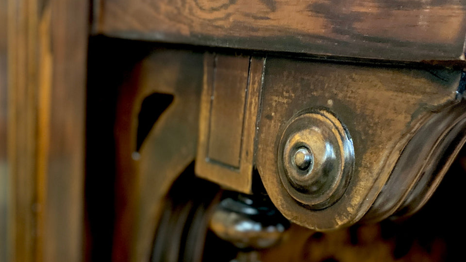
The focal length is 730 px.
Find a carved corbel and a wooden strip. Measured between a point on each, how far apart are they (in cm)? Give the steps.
Carved corbel: at (339, 133), depth ≈ 29.8 cm
Wooden strip: at (228, 119), depth ≈ 35.9 cm
Offset across the image ≈ 5.1 cm
Depth offset = 35.9 - 29.8 = 6.1 cm
Straight-line distance = sqrt(offset across the image^2 + depth offset^2) = sqrt(5.1^2 + 6.1^2) = 8.0 cm
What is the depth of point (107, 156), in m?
0.475
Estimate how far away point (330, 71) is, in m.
0.305
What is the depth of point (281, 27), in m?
0.306
